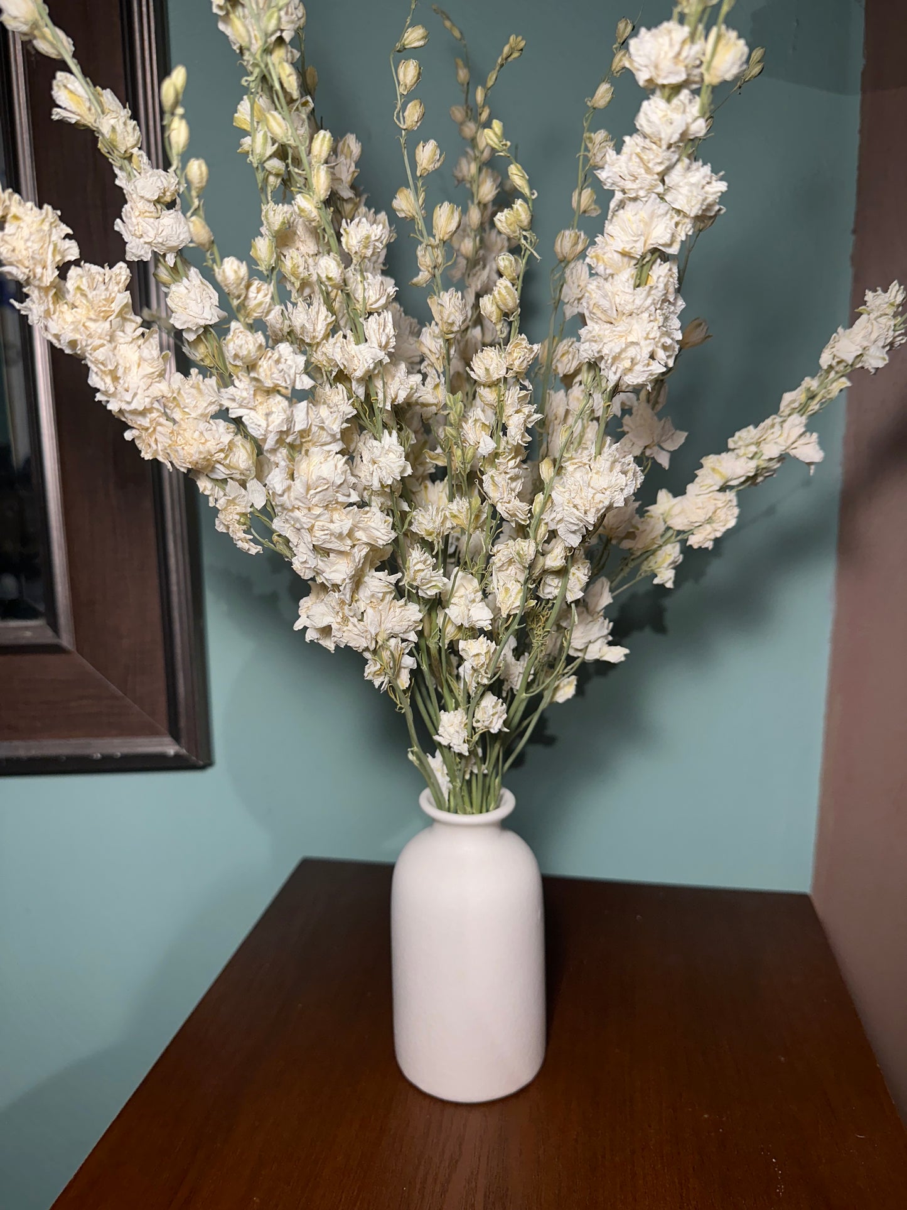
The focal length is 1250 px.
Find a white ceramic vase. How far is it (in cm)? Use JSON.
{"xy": [468, 957], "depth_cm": 66.3}
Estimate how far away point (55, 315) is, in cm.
55.8
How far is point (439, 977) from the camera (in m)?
0.670
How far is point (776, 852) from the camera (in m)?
0.903
